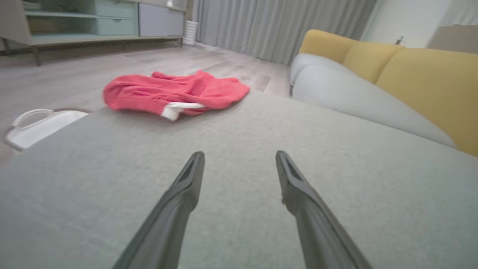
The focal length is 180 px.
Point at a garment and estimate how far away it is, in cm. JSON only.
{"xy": [172, 93], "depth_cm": 25.8}
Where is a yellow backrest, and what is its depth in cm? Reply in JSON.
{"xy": [429, 86], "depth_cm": 90.7}
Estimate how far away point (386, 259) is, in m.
0.162
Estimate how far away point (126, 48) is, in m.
2.057
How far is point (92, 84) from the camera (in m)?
1.152
